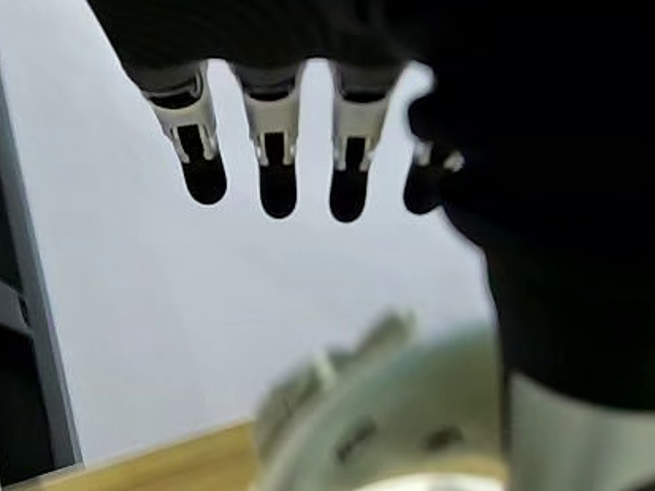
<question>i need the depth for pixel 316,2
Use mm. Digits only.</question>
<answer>66</answer>
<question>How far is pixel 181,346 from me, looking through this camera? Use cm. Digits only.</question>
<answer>21.2</answer>
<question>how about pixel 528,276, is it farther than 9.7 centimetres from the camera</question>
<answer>no</answer>
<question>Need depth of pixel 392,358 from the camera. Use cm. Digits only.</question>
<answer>18.5</answer>
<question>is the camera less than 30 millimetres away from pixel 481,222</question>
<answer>no</answer>
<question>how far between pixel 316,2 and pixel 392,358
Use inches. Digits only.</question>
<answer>5.6</answer>
